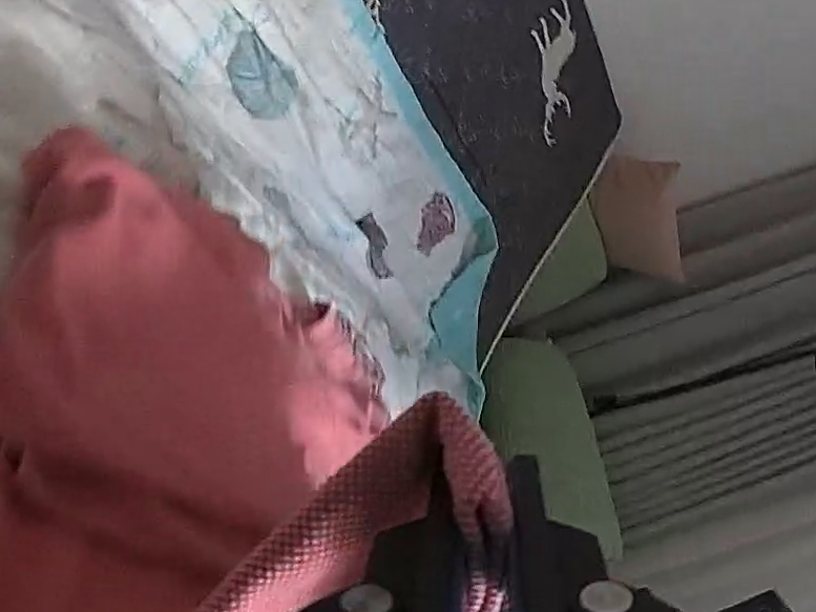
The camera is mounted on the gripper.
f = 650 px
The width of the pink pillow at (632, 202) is 0.19 m.
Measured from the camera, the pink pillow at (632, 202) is 1.48 m away.
